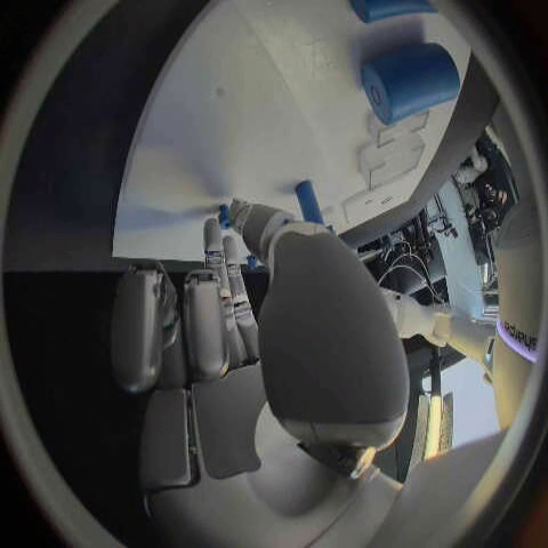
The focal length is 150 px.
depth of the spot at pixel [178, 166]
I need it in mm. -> Depth: 84 mm.
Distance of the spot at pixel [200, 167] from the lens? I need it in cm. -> That's 9.3 cm.
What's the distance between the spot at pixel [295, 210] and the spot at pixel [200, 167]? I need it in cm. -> Somewhere around 12.9 cm.
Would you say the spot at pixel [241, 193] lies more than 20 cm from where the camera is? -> no
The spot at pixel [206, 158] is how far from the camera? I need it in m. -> Looks like 0.088 m.
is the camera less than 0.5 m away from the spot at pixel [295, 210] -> yes
